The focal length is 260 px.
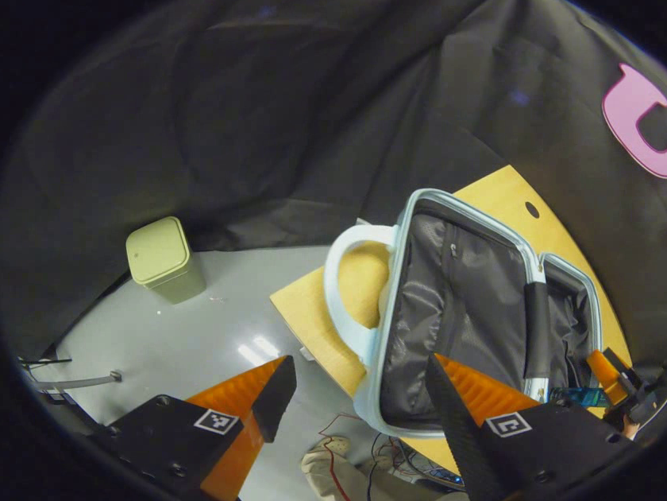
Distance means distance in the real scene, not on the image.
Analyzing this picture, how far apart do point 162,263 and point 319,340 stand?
1.983 feet

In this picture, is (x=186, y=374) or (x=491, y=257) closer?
(x=491, y=257)

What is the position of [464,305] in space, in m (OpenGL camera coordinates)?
(0.145, -0.070, -0.250)

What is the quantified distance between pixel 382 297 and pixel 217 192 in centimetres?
59.7

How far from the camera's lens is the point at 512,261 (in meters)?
0.296

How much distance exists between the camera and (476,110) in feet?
1.866

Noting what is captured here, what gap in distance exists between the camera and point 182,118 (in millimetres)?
358

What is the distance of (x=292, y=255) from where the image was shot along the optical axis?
1.044 metres

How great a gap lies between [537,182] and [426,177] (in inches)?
15.96

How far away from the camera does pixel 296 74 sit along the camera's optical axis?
0.403m

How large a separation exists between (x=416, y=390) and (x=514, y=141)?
2.504ft

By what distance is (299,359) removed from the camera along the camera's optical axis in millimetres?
858

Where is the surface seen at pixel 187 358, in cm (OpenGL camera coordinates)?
(-55.2, -43.5, -74.7)

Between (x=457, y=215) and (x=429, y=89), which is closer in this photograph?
(x=457, y=215)

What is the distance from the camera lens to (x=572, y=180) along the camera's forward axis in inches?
17.15

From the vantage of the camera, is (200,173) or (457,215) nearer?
(457,215)

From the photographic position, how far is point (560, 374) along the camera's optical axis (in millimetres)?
255

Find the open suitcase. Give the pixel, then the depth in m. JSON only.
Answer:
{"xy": [476, 317], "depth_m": 0.245}
